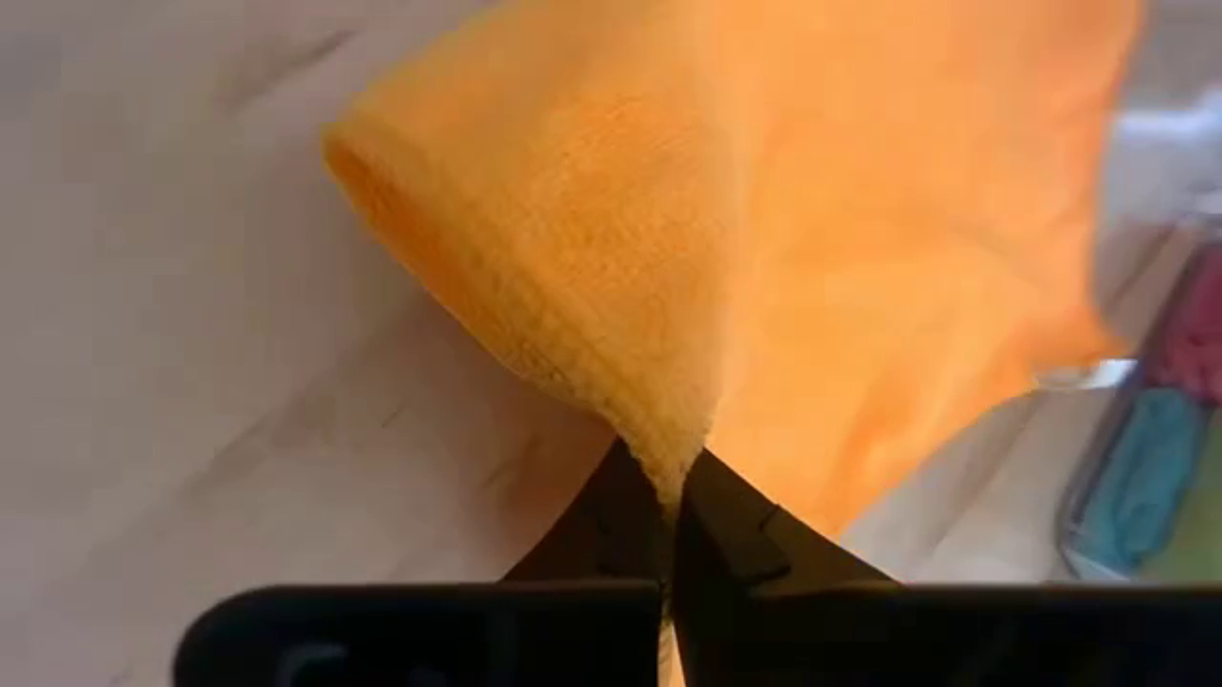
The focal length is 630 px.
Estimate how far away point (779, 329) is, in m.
0.19
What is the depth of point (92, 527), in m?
0.11
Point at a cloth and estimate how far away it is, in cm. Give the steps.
Pixel: (1152, 457)
Opposite edges: (1109, 566), (1179, 392)
Apparent size = sqrt((1179 - 1109)**2 + (566 - 392)**2) = 188 px
Physical size ~ 10.1 cm
Depth = focal length * physical size / apparent size = 630 * 10.1 / 188 = 33.8 cm
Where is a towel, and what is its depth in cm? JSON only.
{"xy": [1186, 562], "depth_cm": 29.9}
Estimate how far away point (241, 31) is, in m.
0.11
